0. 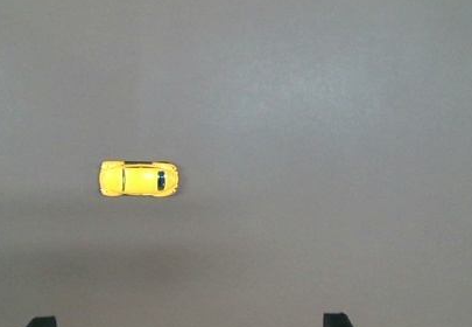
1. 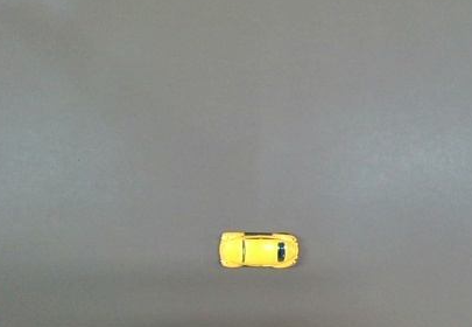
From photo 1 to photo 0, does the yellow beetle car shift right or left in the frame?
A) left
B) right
A
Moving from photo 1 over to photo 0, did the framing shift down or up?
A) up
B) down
B
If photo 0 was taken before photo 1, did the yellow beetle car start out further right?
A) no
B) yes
A
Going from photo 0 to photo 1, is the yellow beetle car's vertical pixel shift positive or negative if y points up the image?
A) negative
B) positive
A
